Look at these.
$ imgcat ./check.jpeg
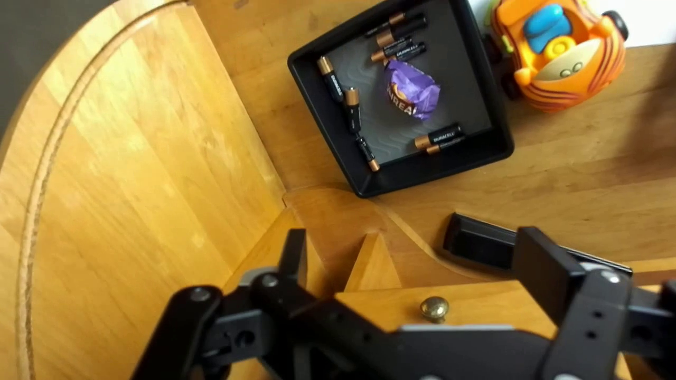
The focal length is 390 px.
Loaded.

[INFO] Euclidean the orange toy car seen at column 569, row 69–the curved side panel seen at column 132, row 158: 36.2 cm.
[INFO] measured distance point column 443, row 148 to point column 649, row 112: 18.3 cm.
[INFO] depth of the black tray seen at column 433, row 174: 39.4 cm.
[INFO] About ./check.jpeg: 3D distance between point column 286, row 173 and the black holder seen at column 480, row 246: 25.7 cm.
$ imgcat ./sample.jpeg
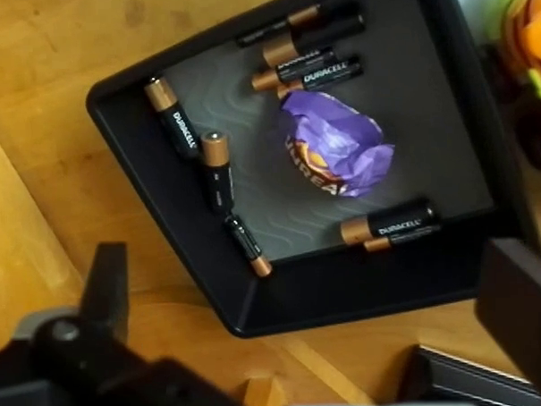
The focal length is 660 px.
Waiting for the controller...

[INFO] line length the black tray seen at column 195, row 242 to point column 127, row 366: 26.2 cm.
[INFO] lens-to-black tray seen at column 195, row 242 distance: 35.9 cm.
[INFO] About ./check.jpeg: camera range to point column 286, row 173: 51.2 cm.
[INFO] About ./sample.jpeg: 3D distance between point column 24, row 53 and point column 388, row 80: 19.9 cm.
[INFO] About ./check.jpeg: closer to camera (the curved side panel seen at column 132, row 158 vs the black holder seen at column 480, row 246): The curved side panel.
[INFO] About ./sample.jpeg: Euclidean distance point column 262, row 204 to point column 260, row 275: 4.9 cm.
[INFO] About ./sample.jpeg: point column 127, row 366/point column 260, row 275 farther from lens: Point column 260, row 275.
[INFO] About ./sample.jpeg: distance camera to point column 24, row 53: 35.6 cm.
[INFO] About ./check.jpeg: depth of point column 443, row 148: 41.2 cm.
